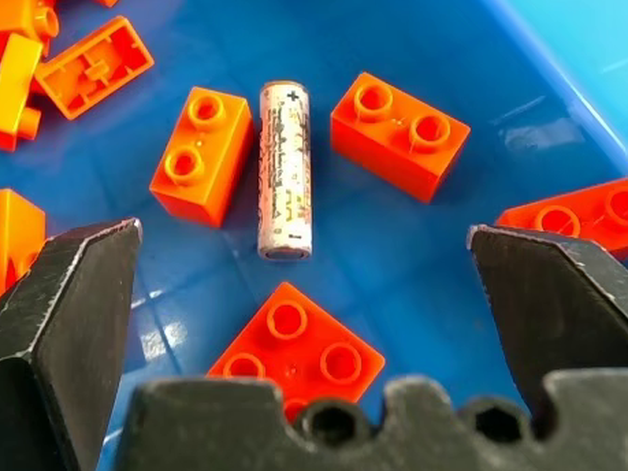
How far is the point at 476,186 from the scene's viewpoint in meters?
0.143

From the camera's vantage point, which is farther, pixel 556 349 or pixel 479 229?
pixel 479 229

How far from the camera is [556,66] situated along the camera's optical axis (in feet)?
0.490

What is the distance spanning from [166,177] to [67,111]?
0.045 m

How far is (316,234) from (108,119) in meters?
0.072

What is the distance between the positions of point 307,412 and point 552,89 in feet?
0.418

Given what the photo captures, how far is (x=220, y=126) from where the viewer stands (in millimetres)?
134

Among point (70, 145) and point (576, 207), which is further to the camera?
point (70, 145)

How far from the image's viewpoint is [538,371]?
0.086 metres

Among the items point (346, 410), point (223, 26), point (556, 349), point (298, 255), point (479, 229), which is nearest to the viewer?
point (346, 410)

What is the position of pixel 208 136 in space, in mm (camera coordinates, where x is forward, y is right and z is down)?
(133, -26, -25)

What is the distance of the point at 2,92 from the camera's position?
0.141m

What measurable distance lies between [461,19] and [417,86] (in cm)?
2.5

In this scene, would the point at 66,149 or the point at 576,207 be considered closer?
the point at 576,207

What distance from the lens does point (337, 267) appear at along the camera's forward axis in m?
0.139

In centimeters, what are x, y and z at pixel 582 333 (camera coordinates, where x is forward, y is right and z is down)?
(7.4, 3.5, 1.3)

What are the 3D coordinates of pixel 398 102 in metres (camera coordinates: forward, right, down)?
(0.133, 0.020, -0.033)

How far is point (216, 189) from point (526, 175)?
0.258 ft

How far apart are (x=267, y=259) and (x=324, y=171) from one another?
0.029 m

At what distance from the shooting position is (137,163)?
15.1 centimetres

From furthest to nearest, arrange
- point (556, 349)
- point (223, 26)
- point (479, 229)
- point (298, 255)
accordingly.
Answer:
point (223, 26), point (298, 255), point (479, 229), point (556, 349)

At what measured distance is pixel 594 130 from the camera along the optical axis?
0.143 meters

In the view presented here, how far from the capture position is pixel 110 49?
153mm
